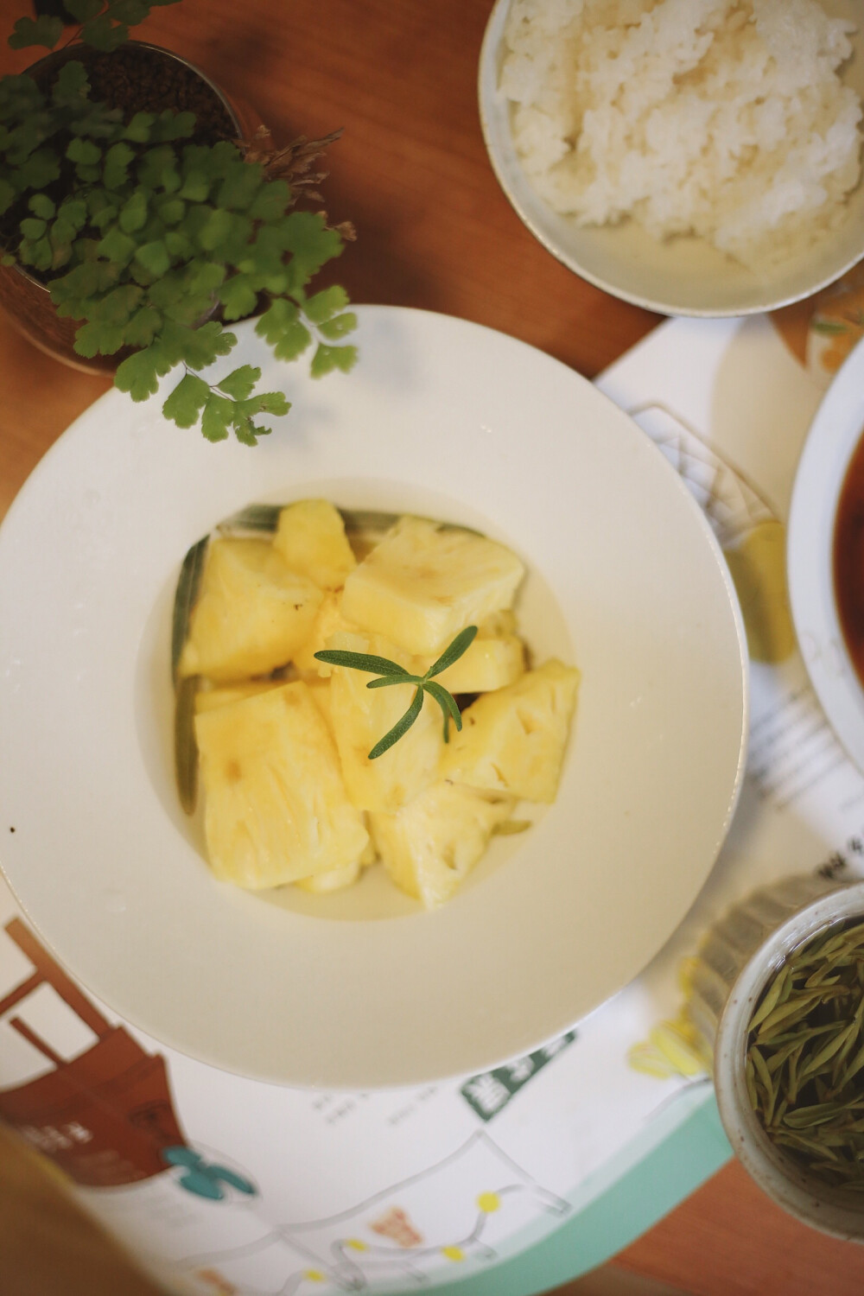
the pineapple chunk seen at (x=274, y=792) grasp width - 4.1 centimeters.
